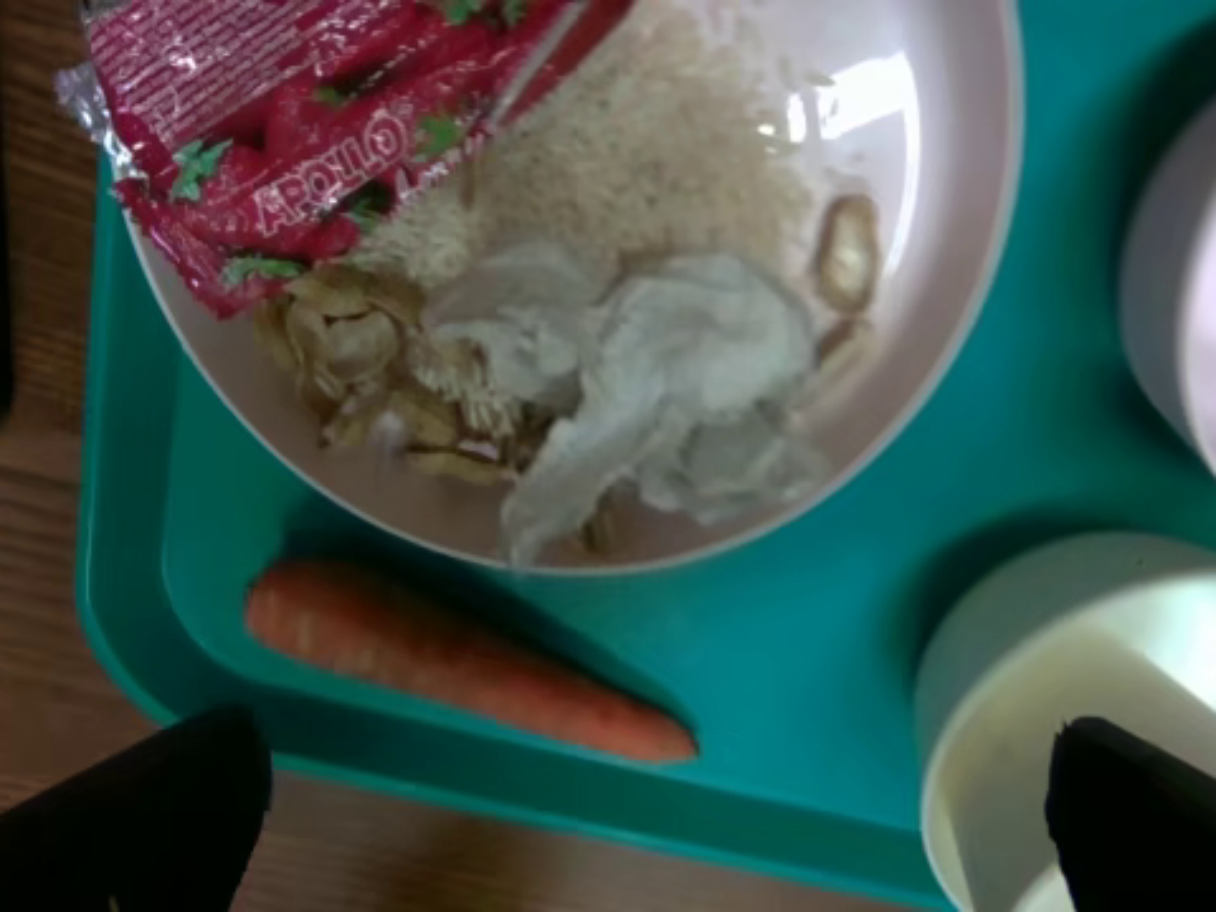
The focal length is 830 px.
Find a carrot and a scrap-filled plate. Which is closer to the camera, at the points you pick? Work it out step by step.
Carrot: at (335, 616), depth: about 20.0 cm
Scrap-filled plate: at (887, 77), depth: about 17.6 cm
Compare the depths: 17.6 < 20.0
Answer: scrap-filled plate
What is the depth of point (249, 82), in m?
0.147
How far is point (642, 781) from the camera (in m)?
0.251
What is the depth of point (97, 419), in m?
0.191
